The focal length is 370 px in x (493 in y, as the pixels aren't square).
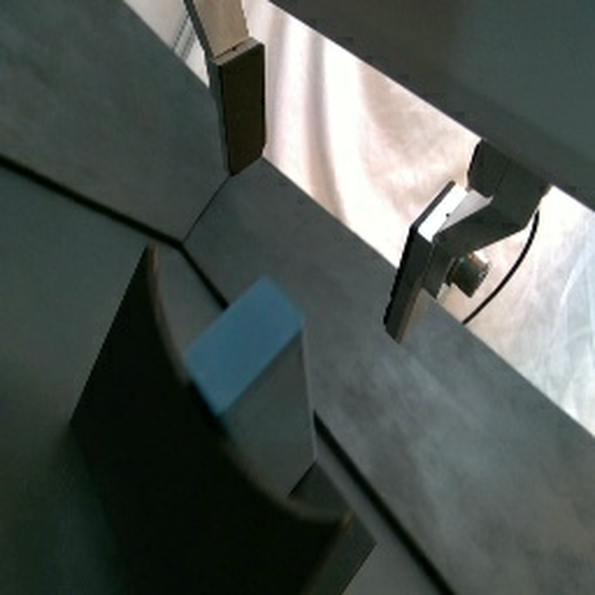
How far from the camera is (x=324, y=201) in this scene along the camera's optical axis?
2.160ft

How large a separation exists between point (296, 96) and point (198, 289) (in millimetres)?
435

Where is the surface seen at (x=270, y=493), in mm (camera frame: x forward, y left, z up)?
(113, 6, -45)

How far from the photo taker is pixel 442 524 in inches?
11.79

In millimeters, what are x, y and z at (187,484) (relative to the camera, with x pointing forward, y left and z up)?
(130, 37, -50)

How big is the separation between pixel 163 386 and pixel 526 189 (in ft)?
0.418

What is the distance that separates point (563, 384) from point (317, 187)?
436mm

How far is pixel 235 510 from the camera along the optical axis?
0.118m

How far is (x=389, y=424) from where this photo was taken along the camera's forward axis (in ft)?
1.141

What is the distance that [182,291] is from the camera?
39.2 cm

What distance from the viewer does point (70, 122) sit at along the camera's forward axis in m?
0.371

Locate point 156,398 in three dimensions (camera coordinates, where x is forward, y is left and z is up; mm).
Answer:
(143, 53, -29)

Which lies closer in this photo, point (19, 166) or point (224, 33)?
point (224, 33)

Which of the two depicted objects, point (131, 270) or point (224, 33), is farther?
point (131, 270)

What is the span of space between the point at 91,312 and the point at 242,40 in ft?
0.600

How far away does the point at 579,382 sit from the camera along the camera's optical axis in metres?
0.382

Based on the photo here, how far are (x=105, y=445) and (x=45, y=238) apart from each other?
0.611ft

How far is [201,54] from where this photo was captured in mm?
878

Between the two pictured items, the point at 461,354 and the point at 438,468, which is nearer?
the point at 438,468

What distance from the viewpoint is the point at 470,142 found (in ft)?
1.844

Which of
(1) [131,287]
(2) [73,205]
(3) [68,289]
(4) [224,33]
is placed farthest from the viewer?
(2) [73,205]

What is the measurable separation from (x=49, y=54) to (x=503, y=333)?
57.2 cm

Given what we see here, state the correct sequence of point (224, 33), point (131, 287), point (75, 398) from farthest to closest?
point (75, 398)
point (131, 287)
point (224, 33)
